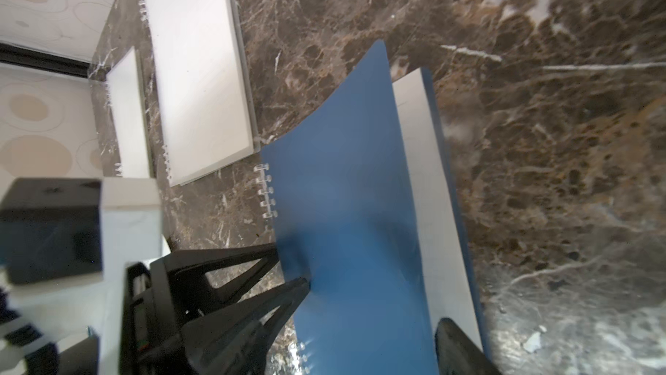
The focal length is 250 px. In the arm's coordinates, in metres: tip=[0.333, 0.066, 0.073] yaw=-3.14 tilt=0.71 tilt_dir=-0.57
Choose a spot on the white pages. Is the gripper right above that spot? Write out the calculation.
White pages: at (421, 167)
Where the gripper would land: (412, 277)
Error right in the image: about 0.003 m
Error up in the image: about 0.061 m
Image right, in the arm's axes = (cos(yaw), sin(yaw)) = (cos(-3.14), sin(-3.14)) = (-1.000, -0.002)
Image up, in the arm's axes = (-sin(yaw), cos(yaw)) = (0.002, -1.000)
Move = error right * image right + error up * image up = 0.003 * (-1.000, -0.002) + 0.061 * (0.002, -1.000) = (-0.003, -0.061) m
Target = tip + move = (0.333, 0.066) + (-0.003, -0.061) = (0.330, 0.005) m
Length of the move = sqrt((-0.003)^2 + (-0.061)^2) = 0.061 m
Lined up (within 0.02 m)? 0.061 >= 0.02, so no
